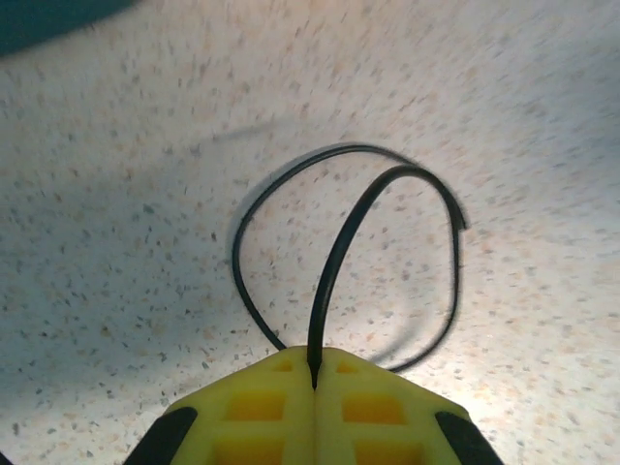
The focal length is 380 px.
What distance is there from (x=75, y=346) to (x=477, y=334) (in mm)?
170

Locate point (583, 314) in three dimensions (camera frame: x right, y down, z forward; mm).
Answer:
(129, 39, 176)

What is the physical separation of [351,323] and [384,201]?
56 mm

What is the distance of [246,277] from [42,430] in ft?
0.32

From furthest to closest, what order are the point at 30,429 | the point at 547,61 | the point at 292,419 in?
the point at 547,61 > the point at 30,429 > the point at 292,419

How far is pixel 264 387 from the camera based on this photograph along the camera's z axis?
0.07 m

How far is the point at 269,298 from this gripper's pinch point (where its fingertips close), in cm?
6.9

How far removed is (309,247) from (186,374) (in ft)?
0.24

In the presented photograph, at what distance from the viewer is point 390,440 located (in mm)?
57

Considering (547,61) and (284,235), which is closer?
(284,235)

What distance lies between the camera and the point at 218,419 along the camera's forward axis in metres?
0.06

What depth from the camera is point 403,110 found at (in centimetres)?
17.7

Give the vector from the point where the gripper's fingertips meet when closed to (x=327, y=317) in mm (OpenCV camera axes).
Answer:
(6, 2, 69)

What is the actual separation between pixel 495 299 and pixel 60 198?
0.19 meters

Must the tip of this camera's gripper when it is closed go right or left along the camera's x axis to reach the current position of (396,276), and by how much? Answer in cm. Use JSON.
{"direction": "right", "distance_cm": 3.7}

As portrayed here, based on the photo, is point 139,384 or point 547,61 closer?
point 139,384

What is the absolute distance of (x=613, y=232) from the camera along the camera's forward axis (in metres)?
0.18

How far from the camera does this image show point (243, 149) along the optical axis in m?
0.17

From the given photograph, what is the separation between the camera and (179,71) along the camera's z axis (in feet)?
0.55

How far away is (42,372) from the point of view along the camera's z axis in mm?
146

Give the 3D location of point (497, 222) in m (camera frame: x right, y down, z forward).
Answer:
(0.088, -0.005, 0.176)

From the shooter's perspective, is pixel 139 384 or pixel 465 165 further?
pixel 465 165

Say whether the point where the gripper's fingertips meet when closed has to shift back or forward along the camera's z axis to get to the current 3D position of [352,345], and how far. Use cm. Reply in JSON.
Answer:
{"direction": "forward", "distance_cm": 6.9}

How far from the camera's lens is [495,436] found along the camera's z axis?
0.539 ft

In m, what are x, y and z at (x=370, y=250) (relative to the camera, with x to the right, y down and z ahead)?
(0.027, 0.008, 0.167)

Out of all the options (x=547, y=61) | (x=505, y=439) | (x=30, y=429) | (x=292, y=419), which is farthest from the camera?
(x=547, y=61)

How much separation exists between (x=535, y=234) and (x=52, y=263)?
0.21 metres
